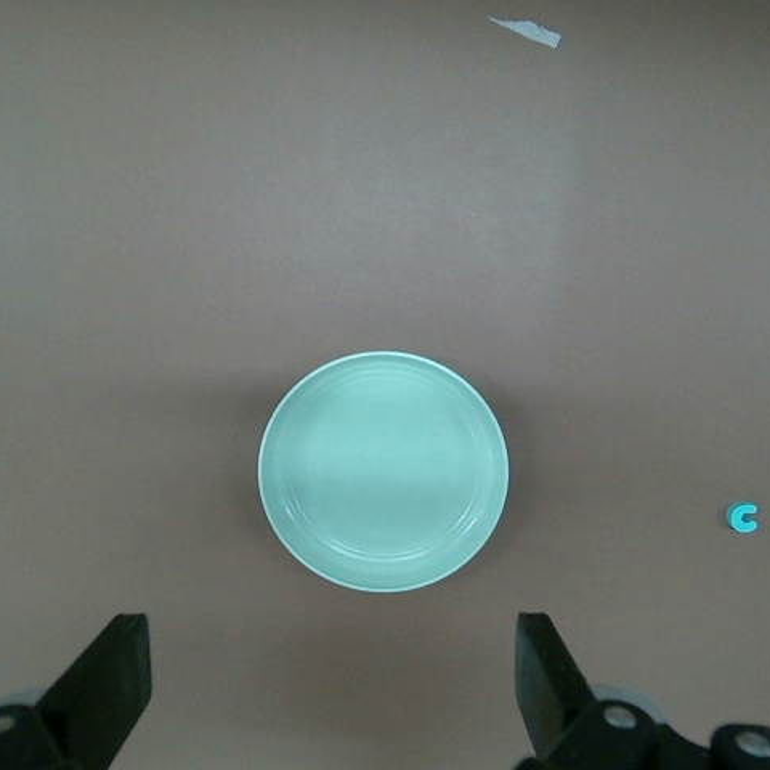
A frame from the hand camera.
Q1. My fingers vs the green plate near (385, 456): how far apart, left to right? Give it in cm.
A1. right 1.9 cm

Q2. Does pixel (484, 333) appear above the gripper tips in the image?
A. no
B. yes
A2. B.

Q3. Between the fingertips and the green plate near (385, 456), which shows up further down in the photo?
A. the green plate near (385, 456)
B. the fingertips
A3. B.

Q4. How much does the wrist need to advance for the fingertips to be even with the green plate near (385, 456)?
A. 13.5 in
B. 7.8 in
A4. A.

